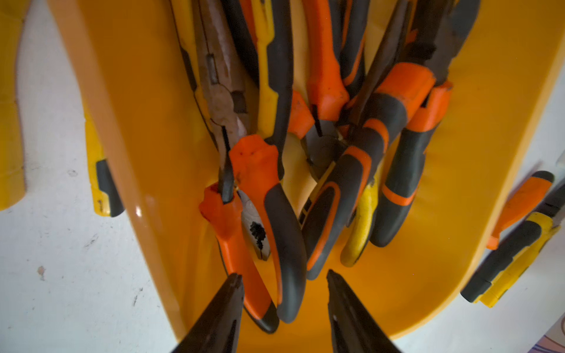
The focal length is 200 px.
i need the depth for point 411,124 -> About 11 cm.
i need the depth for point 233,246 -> About 11 cm.
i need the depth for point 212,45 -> About 8 cm.
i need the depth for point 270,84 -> About 8 cm.
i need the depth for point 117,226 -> About 13 cm.
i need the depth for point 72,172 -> About 11 cm.
